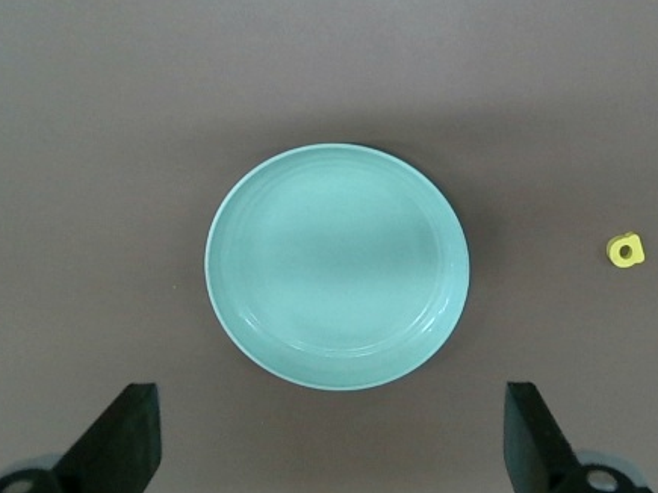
How distant is the green plate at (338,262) from the gripper fingertips, in mm? Reply in plain English.
The green plate sits 295 mm from the gripper's fingertips.

